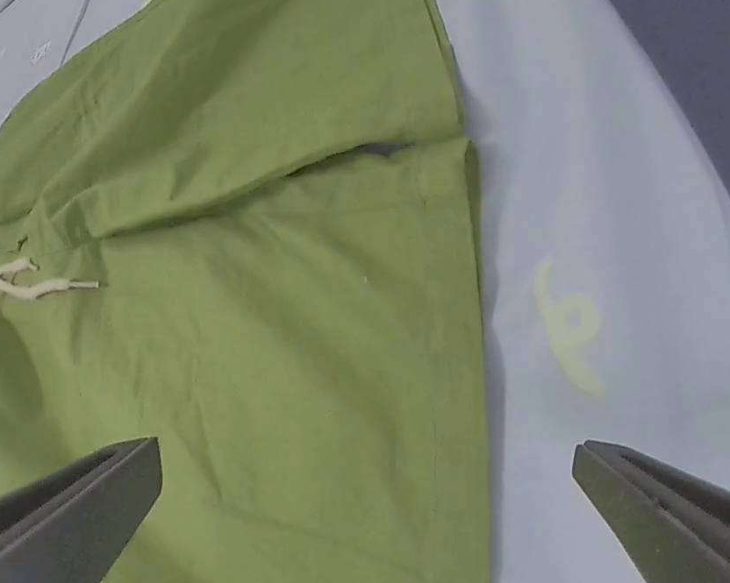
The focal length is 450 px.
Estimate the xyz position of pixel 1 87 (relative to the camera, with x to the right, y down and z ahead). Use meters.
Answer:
(-0.521, -0.274, 0.493)

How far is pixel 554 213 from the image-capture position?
0.173m

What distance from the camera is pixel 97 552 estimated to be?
2.79 inches

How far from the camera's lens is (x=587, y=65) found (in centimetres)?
17.7

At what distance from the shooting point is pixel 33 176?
1.017 feet

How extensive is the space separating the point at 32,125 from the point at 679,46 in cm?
45.3

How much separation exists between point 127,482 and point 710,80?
0.780ft

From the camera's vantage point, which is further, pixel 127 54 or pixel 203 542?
pixel 127 54

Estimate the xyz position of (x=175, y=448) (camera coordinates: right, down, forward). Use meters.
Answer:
(-0.095, 0.082, 0.218)

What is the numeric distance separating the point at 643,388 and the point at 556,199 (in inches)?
3.15

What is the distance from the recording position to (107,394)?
0.243 m

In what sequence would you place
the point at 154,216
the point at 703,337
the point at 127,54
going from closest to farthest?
the point at 703,337, the point at 154,216, the point at 127,54

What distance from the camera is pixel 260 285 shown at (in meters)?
0.216

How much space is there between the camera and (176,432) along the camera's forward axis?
0.722ft

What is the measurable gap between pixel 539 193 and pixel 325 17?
0.169 meters

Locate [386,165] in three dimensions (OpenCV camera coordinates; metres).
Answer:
(0.010, -0.056, 0.197)

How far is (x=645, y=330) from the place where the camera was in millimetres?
151

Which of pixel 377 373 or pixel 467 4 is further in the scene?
pixel 467 4

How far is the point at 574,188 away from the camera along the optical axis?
171 mm

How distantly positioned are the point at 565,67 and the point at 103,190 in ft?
0.868

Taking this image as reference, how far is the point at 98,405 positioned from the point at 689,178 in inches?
12.55

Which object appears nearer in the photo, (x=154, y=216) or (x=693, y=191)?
(x=693, y=191)

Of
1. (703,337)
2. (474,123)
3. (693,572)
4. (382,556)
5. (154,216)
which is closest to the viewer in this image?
(693,572)
